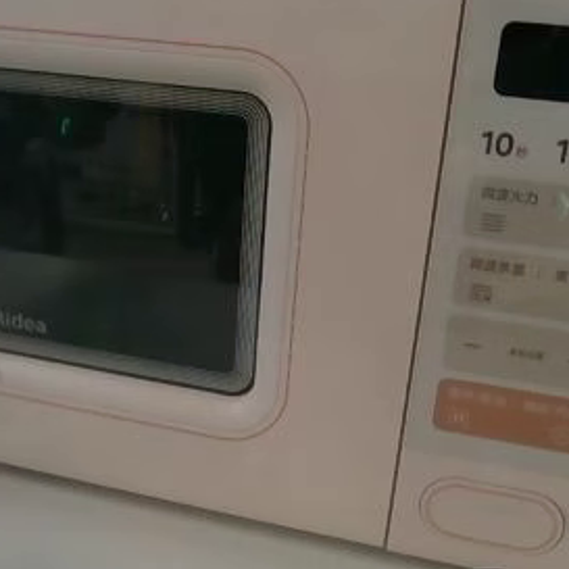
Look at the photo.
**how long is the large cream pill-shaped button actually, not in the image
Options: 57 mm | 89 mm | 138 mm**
57 mm

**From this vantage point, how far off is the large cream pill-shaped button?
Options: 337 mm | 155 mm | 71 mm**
337 mm

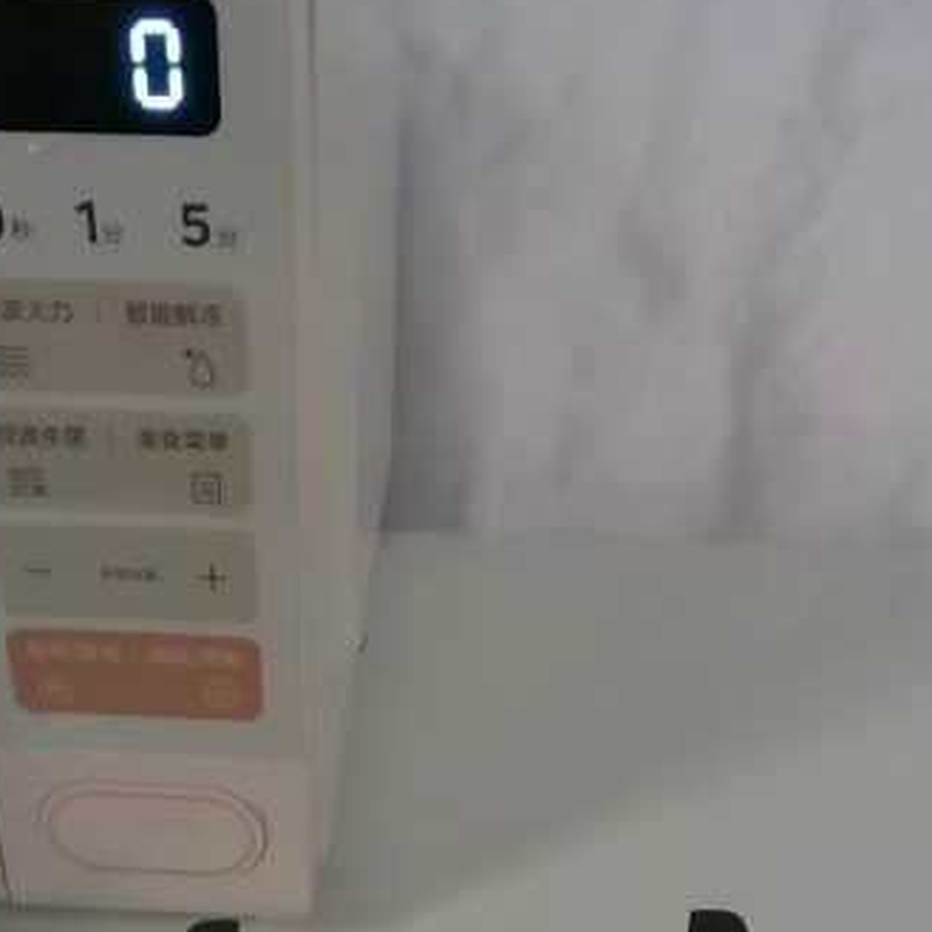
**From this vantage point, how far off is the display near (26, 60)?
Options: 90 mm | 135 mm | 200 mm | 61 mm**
200 mm

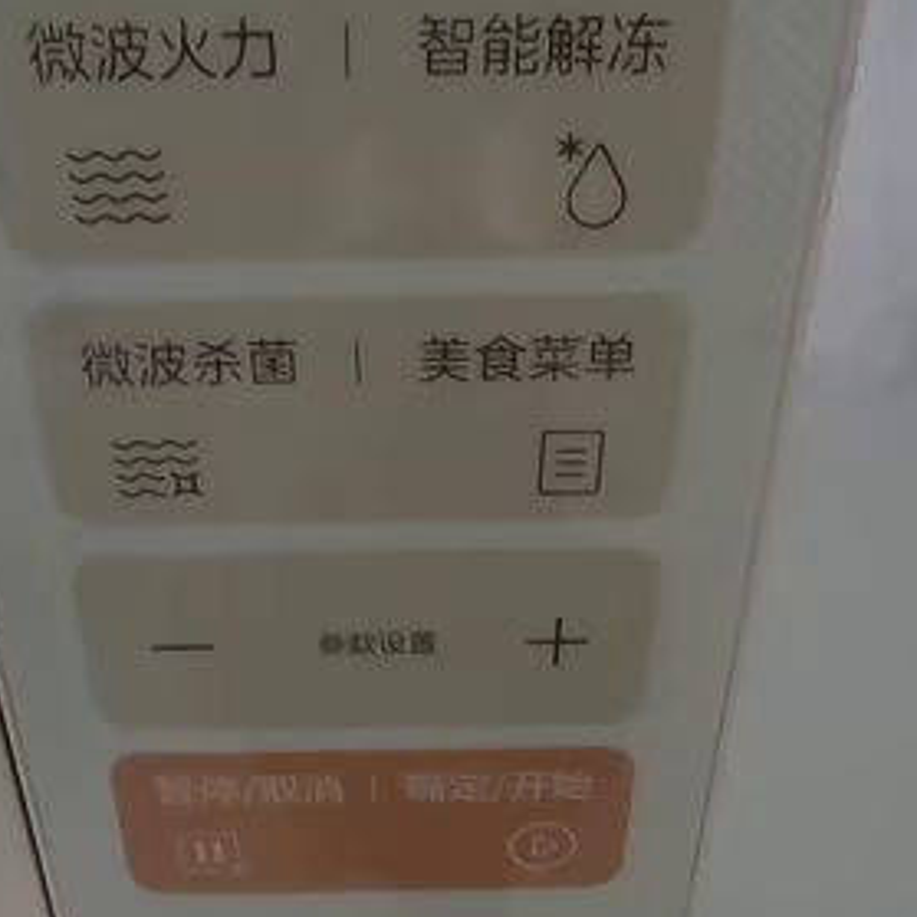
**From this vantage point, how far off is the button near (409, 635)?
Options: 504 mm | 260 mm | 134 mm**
134 mm

